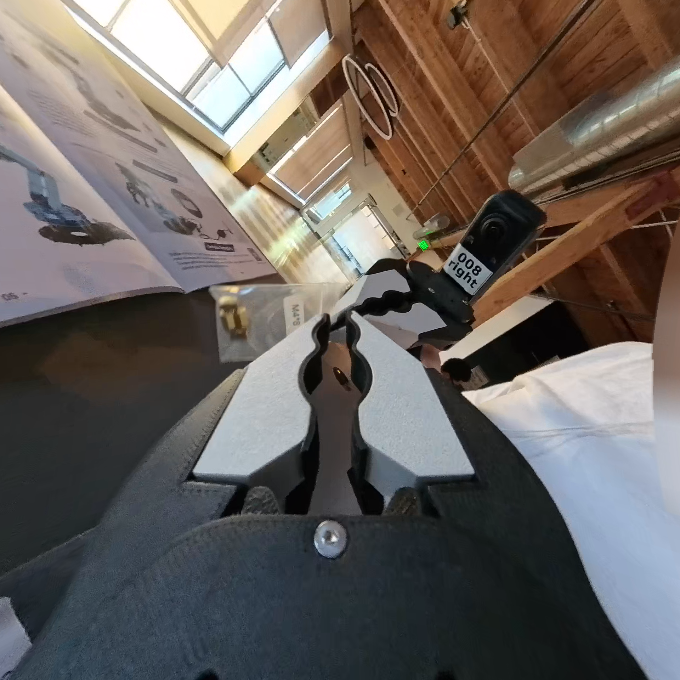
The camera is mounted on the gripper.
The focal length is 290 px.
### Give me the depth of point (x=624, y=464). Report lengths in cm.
Roughly 17.5 centimetres

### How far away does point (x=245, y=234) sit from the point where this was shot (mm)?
Roughly 387 millimetres

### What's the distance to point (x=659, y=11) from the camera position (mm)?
Roughly 1572 millimetres

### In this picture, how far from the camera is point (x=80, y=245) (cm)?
Roughly 13.4 centimetres

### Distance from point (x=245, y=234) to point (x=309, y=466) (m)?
Roughly 0.378 metres

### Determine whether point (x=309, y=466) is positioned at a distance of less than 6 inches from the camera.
Yes

